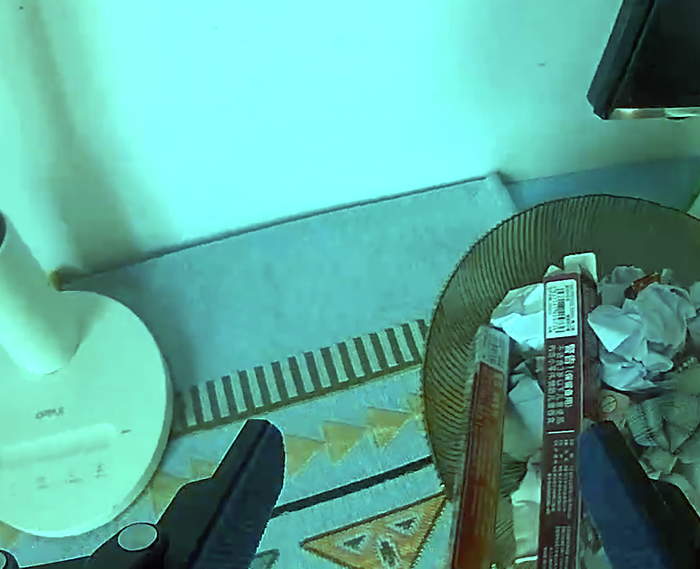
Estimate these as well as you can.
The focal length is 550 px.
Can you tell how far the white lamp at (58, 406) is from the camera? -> 276 millimeters.
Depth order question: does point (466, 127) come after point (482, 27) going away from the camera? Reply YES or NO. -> YES.
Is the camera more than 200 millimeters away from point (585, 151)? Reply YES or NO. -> YES.
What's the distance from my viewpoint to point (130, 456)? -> 263 millimeters.
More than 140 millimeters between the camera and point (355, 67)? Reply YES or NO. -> YES.
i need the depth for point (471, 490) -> 202 millimeters.
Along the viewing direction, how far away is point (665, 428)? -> 206 millimeters.
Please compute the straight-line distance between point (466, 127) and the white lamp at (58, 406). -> 290 millimeters.
